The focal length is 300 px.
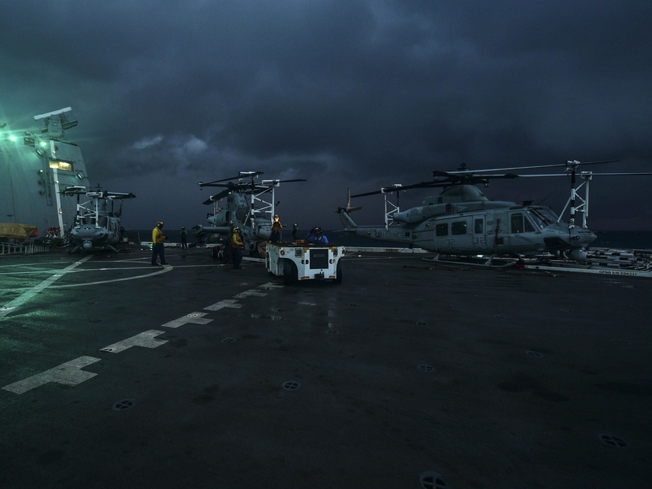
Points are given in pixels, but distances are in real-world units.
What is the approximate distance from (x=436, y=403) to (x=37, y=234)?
3521 centimetres

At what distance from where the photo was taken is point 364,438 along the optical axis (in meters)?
2.56

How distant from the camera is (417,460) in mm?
2309

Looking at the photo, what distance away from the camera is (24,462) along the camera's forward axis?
217 cm

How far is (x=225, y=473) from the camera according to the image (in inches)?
84.0

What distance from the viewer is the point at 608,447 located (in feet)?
8.22

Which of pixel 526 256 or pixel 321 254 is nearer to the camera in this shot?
pixel 321 254

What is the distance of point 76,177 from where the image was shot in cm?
3567

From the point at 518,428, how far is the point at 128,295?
28.7 ft

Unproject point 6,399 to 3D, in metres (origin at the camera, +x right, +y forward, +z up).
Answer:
(-3.28, 3.02, -1.60)

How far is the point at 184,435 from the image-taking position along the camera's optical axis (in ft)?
8.28

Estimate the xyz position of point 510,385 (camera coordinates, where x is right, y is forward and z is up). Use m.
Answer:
(2.09, 3.48, -1.61)

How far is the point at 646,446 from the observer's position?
2.52m

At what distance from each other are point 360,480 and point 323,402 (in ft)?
3.31

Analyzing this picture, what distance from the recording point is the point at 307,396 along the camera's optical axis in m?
3.18

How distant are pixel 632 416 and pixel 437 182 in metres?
14.1

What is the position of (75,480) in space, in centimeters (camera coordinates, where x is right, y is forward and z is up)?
(-172, 203, -162)

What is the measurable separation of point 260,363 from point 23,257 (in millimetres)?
22782

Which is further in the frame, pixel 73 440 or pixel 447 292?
pixel 447 292

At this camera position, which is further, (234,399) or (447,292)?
(447,292)

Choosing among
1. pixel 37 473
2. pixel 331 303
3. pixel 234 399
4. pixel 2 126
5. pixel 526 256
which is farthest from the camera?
pixel 2 126

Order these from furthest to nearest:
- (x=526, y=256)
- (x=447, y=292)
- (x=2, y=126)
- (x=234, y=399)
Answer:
(x=2, y=126) > (x=526, y=256) > (x=447, y=292) > (x=234, y=399)

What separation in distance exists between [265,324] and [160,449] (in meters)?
3.32
